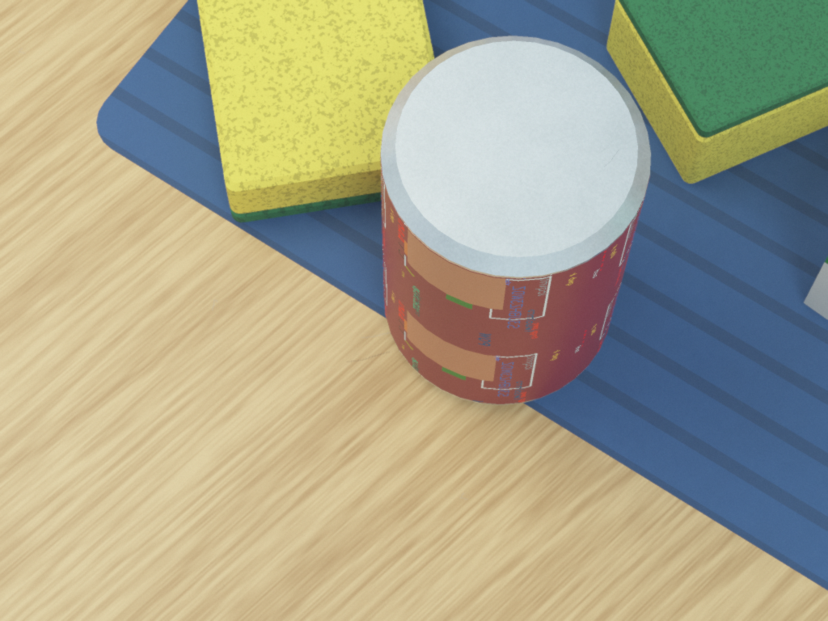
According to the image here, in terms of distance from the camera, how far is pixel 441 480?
584mm

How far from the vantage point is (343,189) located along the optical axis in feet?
1.990

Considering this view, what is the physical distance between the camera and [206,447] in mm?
588

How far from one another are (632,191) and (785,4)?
0.138m

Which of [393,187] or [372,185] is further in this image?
[372,185]

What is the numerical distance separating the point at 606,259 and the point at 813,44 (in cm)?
13.9

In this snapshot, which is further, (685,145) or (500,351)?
(685,145)

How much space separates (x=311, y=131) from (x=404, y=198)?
0.109 metres

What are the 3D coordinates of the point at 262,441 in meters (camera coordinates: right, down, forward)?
(-0.048, 0.041, 0.588)

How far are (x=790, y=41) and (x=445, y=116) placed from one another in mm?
148

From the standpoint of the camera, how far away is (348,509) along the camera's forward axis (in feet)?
1.903

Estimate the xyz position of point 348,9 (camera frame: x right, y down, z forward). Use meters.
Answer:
(-0.022, -0.100, 0.618)

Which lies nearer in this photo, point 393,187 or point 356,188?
point 393,187

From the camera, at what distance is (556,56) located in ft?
1.693

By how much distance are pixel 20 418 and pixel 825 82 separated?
27.8 centimetres

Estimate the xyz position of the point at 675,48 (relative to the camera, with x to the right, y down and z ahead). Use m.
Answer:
(0.084, -0.084, 0.598)

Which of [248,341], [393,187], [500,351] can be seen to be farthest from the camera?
[248,341]

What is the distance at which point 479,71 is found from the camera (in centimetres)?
51.4

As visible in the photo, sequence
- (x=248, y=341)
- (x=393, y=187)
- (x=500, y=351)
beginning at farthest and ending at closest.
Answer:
(x=248, y=341), (x=500, y=351), (x=393, y=187)

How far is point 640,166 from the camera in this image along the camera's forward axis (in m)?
0.504

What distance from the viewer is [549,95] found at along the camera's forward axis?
1.677 ft

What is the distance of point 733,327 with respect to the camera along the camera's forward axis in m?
0.604
